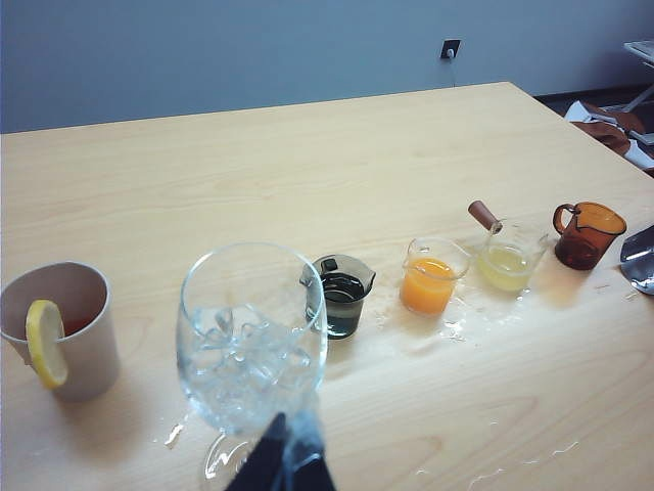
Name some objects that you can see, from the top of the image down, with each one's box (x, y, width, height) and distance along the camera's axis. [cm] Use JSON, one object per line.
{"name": "amber glass pitcher", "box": [553, 202, 73, 68], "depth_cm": 51.3}
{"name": "orange juice glass beaker", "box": [400, 237, 70, 78], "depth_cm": 47.3}
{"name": "beige cup", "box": [0, 262, 120, 139], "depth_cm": 36.5}
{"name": "yellow lemon slice", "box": [26, 300, 42, 89], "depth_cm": 29.2}

